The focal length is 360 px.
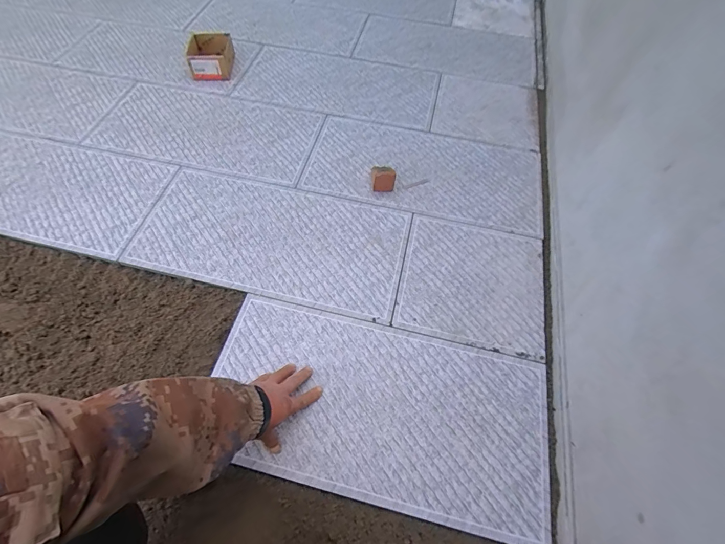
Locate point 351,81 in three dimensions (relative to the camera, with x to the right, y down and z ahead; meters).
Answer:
(-0.036, -0.582, 1.116)

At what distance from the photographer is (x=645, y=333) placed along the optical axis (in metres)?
0.487

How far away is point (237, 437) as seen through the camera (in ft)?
1.395

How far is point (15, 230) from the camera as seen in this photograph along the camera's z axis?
29.92 inches

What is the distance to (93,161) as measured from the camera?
2.869 ft

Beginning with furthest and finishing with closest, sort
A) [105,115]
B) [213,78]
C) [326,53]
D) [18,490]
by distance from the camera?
1. [326,53]
2. [213,78]
3. [105,115]
4. [18,490]

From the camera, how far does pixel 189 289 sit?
73.4 centimetres

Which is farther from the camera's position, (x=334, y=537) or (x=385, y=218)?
(x=385, y=218)

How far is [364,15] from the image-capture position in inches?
51.60

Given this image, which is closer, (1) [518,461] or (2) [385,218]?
(1) [518,461]

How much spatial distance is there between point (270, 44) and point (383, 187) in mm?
724

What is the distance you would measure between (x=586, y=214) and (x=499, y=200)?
8.56 inches

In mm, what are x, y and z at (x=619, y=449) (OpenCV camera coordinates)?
(331, 230, 479)

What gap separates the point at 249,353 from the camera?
66.5 cm

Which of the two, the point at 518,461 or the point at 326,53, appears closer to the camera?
the point at 518,461

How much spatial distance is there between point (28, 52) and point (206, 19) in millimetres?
552

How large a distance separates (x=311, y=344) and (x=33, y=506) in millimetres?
474

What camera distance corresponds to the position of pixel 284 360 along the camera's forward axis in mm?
665

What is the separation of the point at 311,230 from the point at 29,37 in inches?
49.87

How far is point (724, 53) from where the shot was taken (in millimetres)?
477

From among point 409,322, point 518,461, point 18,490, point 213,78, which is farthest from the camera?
point 213,78

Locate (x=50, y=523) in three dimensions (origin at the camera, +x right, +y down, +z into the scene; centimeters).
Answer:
(-21.4, 17.2, 23.3)

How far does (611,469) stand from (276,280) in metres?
0.621
